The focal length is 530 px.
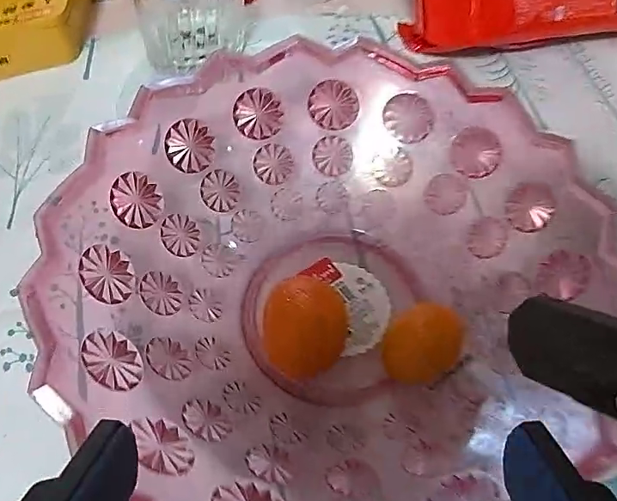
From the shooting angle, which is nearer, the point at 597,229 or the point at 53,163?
the point at 597,229

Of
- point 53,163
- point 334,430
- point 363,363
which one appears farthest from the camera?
point 53,163

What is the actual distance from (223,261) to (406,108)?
13.4 centimetres

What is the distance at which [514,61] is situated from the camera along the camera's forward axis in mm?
404

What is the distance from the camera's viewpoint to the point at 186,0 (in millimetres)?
323

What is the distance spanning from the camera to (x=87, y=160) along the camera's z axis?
0.24 metres

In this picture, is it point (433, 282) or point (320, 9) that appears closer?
point (433, 282)

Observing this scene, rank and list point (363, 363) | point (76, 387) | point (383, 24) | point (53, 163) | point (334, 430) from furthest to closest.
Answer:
point (383, 24), point (53, 163), point (363, 363), point (334, 430), point (76, 387)

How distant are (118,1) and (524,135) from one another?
372 millimetres

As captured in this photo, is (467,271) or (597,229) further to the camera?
(467,271)

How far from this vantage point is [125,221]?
0.816 feet

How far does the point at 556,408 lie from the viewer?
0.661 ft

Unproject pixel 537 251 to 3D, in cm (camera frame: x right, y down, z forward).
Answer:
(11.8, -0.1, 25.7)

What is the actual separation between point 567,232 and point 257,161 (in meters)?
0.17

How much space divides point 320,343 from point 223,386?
0.05 metres

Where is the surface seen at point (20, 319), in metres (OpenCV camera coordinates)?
(-0.162, 0.036, 0.263)

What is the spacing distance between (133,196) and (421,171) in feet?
0.52

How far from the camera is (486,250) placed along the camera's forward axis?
10.77 inches

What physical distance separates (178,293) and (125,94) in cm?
18.2

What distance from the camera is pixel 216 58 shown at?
275mm

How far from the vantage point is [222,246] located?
280 millimetres

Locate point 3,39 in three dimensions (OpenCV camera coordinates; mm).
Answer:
(-238, -169, 343)

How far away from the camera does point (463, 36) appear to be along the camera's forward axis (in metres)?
0.37
